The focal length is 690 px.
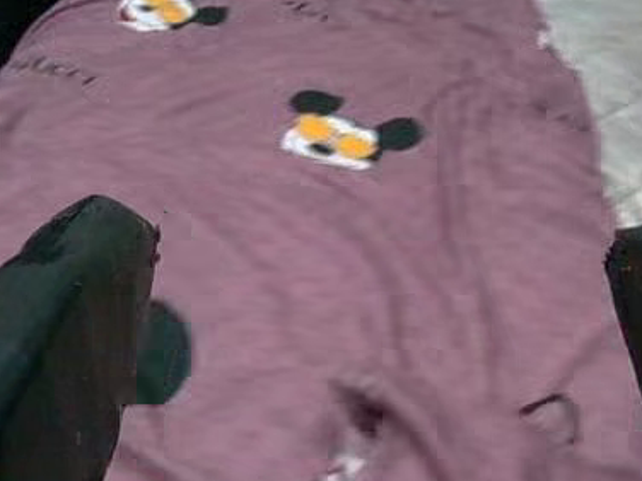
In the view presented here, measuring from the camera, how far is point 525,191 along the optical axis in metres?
0.629

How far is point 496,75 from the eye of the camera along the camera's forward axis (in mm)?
775

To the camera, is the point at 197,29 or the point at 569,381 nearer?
the point at 569,381

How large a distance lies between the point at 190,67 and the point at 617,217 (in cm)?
46.6

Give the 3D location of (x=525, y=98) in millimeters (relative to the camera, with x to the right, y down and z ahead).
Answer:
(221, -155, 746)

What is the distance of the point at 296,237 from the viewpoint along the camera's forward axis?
1.872ft

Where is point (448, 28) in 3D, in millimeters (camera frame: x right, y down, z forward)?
(157, -262, 846)

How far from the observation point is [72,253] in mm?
77

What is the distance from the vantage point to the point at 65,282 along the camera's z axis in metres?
0.071

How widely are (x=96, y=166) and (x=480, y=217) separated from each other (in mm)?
344

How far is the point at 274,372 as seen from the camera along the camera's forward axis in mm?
475

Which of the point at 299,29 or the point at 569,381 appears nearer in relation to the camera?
the point at 569,381

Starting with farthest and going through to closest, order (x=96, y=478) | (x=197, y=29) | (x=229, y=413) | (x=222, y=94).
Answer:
(x=197, y=29) → (x=222, y=94) → (x=229, y=413) → (x=96, y=478)

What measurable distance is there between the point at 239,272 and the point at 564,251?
265 millimetres

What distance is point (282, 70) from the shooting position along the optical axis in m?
0.760

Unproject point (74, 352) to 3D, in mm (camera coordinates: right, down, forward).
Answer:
(-25, 11, 71)

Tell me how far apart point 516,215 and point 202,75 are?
36.6 cm

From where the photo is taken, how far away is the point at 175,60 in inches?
30.29

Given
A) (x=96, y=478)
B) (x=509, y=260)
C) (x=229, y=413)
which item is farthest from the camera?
(x=509, y=260)

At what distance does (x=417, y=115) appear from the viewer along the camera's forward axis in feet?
2.340

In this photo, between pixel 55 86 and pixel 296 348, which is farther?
pixel 55 86

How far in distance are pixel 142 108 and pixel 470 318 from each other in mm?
393

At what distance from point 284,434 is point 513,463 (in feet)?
0.461
